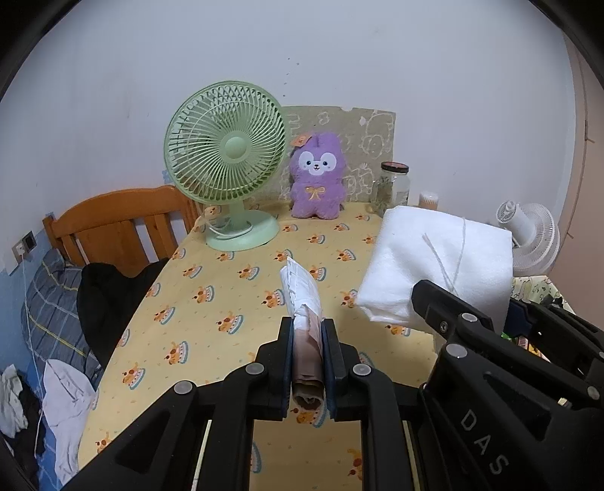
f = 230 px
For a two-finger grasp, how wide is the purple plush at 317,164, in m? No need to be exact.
0.12 metres wide.

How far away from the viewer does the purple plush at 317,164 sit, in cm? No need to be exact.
That's 52 centimetres.

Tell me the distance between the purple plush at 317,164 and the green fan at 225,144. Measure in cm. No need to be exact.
Close to 27 centimetres.

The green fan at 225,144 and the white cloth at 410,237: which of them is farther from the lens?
My answer is the green fan.

